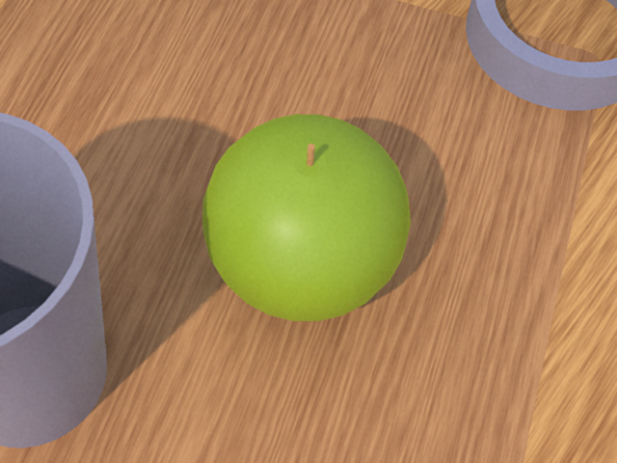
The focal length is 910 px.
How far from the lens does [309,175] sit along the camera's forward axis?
32.1cm

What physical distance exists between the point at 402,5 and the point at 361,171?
0.557 ft

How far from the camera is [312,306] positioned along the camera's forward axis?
0.332 meters

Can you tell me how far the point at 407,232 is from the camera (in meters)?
0.345

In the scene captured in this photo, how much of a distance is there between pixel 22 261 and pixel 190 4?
178 mm

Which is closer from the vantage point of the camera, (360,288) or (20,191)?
(20,191)

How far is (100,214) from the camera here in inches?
15.57

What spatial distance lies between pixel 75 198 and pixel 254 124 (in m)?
0.154

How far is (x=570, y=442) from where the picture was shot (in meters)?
0.352

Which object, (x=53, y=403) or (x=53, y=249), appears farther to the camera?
(x=53, y=249)

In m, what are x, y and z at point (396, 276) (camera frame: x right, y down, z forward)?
(0.037, 0.019, 0.386)

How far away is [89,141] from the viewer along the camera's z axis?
0.415 meters

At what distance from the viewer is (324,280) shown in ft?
1.059

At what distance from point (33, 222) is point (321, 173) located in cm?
10.3

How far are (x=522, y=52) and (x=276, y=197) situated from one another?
16.5 centimetres

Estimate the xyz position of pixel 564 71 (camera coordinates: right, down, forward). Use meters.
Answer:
(0.116, -0.073, 0.415)

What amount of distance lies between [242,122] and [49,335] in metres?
0.186

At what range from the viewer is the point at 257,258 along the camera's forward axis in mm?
322

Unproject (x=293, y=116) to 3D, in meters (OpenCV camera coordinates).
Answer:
(-0.006, -0.044, 0.347)

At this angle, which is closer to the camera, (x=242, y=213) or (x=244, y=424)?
(x=242, y=213)

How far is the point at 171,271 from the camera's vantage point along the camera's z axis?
1.256 ft
